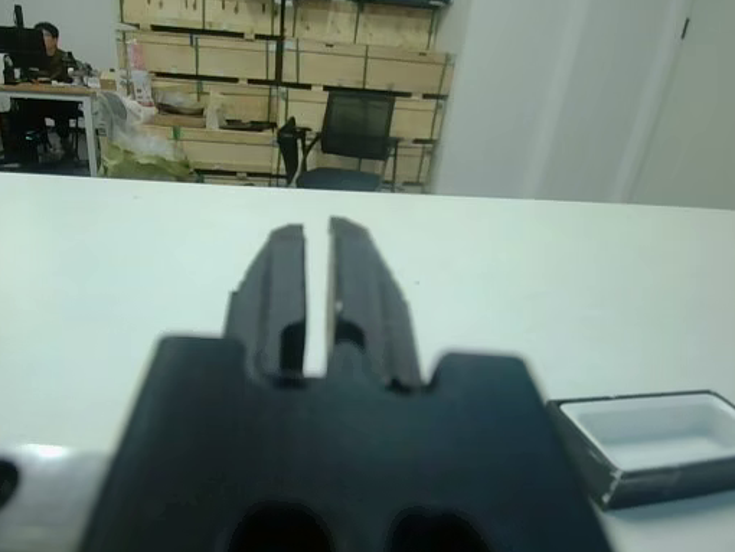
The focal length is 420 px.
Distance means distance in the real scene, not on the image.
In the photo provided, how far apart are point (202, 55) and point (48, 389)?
3078mm

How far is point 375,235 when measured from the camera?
529 millimetres

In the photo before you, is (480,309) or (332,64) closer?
(480,309)

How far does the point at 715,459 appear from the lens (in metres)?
0.21

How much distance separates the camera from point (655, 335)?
0.37 metres

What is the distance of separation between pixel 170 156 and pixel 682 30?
3.27 meters

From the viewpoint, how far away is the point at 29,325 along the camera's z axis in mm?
266

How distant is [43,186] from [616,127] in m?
3.35

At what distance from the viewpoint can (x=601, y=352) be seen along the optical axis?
0.34 m

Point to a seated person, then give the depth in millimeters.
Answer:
[52, 52], 2998 millimeters

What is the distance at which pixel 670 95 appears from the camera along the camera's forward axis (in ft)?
9.55

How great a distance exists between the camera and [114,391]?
8.75 inches

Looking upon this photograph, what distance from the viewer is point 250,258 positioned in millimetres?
416

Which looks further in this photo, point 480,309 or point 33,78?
point 33,78

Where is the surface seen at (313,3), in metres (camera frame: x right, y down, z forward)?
(-0.369, -1.875, 2.856)

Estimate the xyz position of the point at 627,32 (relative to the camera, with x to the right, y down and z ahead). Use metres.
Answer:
(1.607, -1.517, 2.801)

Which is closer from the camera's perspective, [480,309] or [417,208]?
[480,309]

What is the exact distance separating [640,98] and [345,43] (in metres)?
1.95
